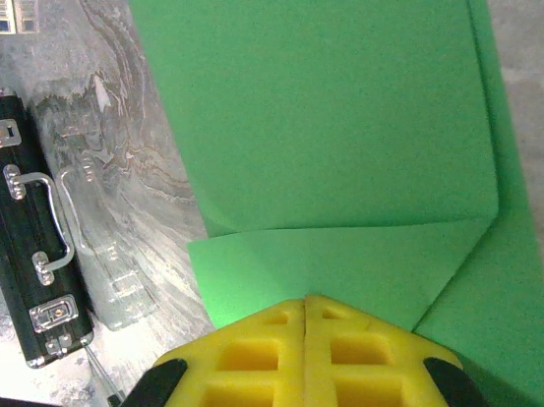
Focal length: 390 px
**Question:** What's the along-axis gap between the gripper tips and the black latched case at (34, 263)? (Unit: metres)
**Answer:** 0.249 m.

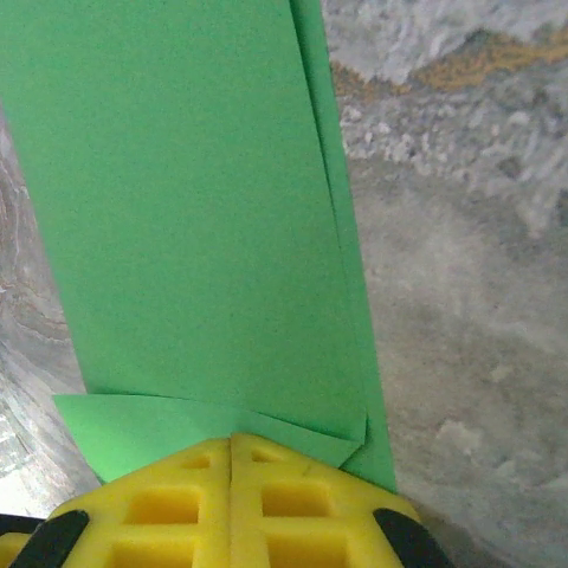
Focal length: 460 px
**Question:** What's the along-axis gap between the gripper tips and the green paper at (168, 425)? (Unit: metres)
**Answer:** 0.019 m.

